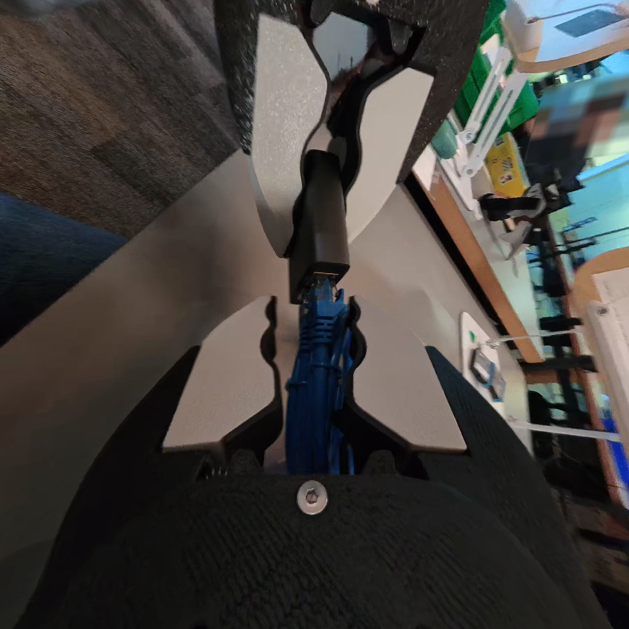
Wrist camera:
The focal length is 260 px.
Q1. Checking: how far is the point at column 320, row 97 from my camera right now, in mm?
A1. 101 mm or so.

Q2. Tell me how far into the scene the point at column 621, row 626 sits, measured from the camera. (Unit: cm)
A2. Close to 101.4 cm.

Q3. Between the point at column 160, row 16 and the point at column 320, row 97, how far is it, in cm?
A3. It comes to 152.7 cm.

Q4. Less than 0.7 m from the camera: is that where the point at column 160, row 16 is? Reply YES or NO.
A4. NO

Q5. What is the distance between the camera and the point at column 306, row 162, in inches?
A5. Close to 4.9 in.

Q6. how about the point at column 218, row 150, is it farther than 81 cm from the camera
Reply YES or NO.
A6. YES

